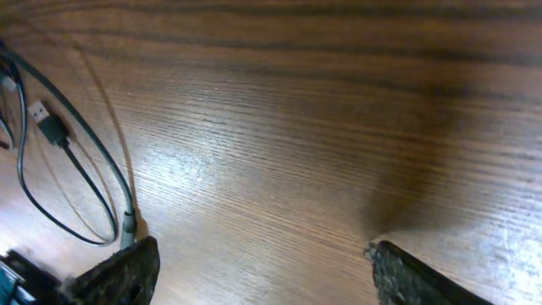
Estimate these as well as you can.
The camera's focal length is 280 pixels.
camera-to-point at (437, 156) distance (cm): 8.3
the point at (140, 100) distance from viewpoint (cm): 14.3
the point at (318, 171) z-depth (cm): 10.7
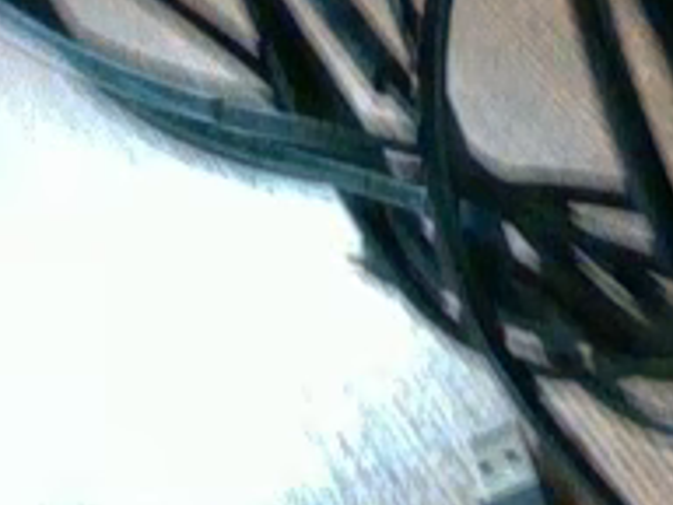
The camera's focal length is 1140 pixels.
camera-to-point at (96, 447) distance (cm): 34.1
the point at (187, 254) distance from viewpoint (cm): 32.9
the point at (33, 296) z-depth (cm): 37.6
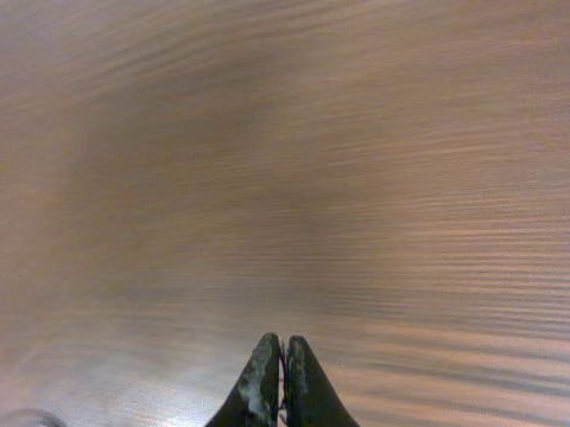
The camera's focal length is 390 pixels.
camera-to-point at (44, 152) distance (cm): 26.8
the point at (109, 164) distance from viewpoint (cm): 23.7
the point at (245, 145) z-depth (cm): 19.5
